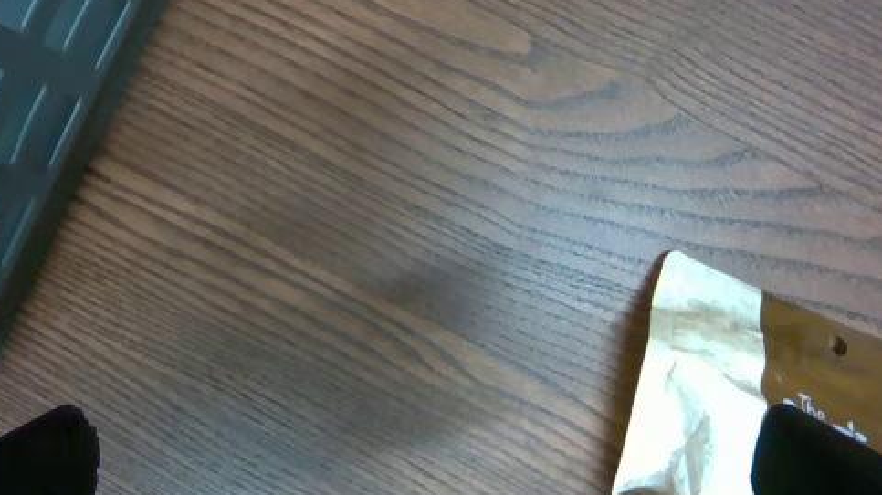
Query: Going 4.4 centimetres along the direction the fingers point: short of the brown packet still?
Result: yes
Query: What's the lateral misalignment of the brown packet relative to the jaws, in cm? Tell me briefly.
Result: Should be 12.8 centimetres right.
